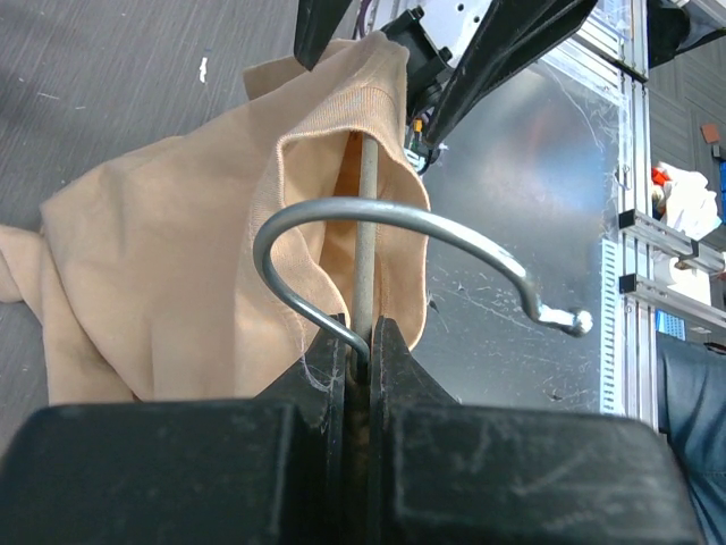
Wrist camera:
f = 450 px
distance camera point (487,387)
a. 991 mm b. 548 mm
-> b
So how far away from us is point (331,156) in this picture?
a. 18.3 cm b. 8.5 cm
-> a
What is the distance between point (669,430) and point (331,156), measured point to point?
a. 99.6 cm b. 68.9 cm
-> a
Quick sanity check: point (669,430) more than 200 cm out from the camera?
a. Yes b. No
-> b
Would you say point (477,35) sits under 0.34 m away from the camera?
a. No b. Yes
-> b
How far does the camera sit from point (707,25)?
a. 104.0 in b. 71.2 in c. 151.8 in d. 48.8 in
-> d
